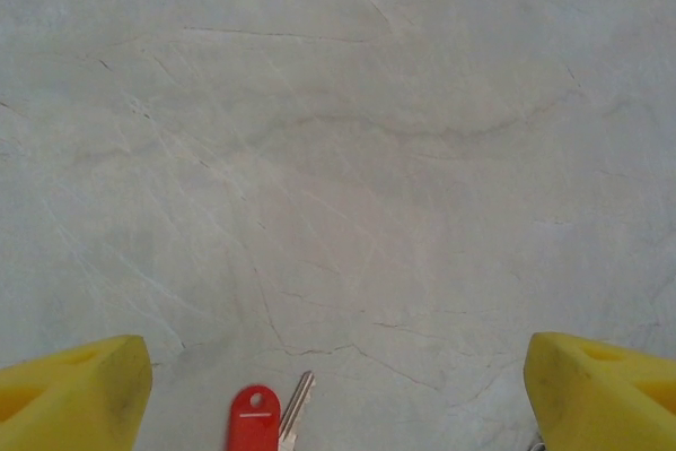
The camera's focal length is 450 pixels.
[request] Do we move right or left to line up with the point at pixel (291, 419)?
[reply] left
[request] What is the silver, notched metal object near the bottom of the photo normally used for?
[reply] Opening locks
[request] camera to the point at pixel (291, 419) distance pls
[reply] 0.204 meters
[request] In the gripper frame, how far must I translate up or down so I'm aligned with the point at pixel (291, 419)?
[reply] down 0.113 meters
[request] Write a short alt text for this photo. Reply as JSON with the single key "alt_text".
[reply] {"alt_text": "A key with a red tag on a grey, veined stone-like surface, with yellow gripper fingers at both sides."}
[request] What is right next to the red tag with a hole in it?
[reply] A silver key
